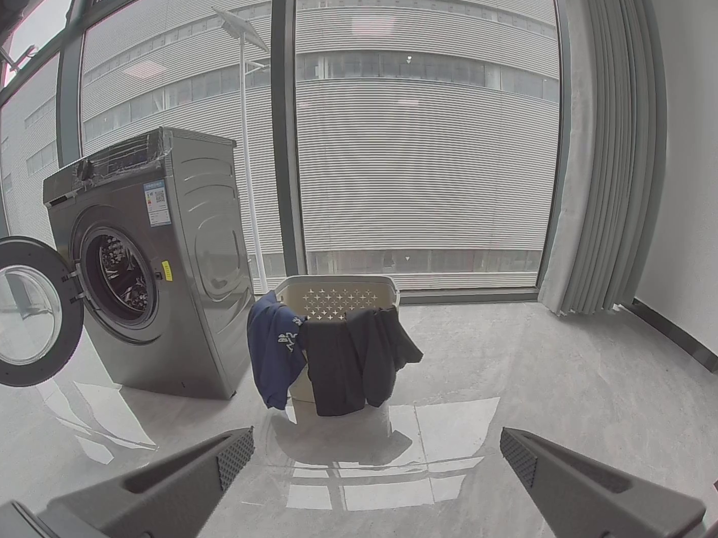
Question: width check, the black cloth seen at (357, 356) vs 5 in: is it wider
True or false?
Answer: true

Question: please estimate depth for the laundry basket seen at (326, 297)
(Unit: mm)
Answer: 913 mm

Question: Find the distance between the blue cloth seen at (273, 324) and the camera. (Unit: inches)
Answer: 25.5 in

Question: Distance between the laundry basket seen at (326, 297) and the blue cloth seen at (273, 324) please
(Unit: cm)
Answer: 29.1 cm

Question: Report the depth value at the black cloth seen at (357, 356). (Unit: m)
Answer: 0.673 m

